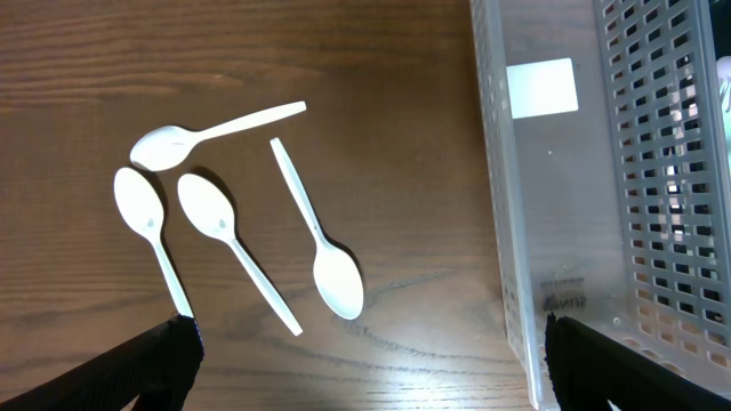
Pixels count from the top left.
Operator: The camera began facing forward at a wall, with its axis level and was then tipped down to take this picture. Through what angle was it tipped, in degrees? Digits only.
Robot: 86
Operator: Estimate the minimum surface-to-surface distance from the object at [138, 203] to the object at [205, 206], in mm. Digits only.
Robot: 19
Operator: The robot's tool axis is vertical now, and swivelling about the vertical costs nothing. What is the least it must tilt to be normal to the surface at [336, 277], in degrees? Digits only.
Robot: 7
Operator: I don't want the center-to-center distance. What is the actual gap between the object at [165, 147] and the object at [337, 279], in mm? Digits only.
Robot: 14
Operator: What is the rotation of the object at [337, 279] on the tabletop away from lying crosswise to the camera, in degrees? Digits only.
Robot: 61
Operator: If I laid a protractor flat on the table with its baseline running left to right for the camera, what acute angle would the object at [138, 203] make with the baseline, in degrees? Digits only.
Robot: 65
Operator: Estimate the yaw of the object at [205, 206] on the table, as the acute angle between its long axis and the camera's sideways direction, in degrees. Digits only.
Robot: 47
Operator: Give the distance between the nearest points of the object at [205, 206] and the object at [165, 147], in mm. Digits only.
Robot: 15
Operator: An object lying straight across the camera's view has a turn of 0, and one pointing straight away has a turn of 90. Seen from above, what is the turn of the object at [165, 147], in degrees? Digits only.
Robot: 17
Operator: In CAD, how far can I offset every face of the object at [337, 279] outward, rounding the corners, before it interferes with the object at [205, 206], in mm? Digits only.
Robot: 35
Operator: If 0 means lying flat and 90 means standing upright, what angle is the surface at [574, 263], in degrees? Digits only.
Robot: 0
